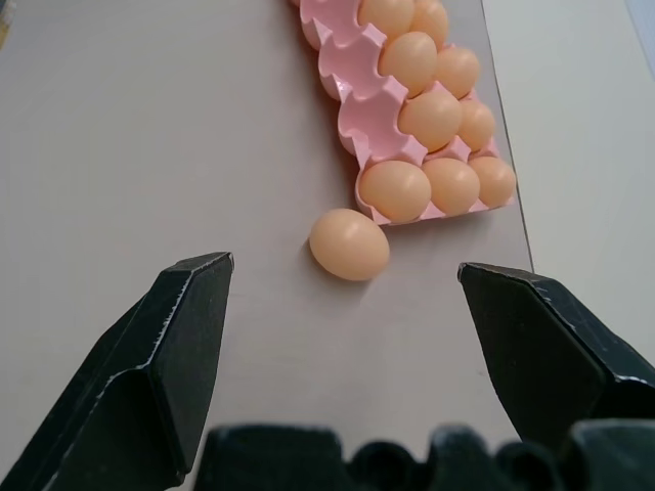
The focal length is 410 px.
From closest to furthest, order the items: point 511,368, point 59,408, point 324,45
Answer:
point 59,408 < point 511,368 < point 324,45

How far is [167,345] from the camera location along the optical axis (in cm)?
6.1

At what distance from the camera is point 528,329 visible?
7.2 cm

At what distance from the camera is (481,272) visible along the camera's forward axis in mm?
92

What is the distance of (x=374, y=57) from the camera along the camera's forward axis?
28.5 cm

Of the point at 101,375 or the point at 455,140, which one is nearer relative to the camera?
the point at 101,375

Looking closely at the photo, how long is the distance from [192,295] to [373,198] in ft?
0.597

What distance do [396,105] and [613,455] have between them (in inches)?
10.08

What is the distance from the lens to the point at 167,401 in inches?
2.37

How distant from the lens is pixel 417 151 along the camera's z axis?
26.8cm

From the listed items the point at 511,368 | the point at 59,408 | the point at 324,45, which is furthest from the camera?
the point at 324,45

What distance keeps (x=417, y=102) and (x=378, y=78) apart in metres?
0.033

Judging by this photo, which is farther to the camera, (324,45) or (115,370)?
(324,45)

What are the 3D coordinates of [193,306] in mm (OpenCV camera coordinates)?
(-23, 11, 72)

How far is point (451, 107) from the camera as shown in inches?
10.91

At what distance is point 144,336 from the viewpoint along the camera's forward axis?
6.1 cm

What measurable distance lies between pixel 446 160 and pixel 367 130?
0.187 feet

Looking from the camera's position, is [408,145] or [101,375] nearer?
[101,375]

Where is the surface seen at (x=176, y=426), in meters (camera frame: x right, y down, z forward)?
(-0.023, 0.029, 0.063)

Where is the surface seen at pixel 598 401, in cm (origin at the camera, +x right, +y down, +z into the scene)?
(4.0, 2.3, 5.9)

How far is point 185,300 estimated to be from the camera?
0.069m
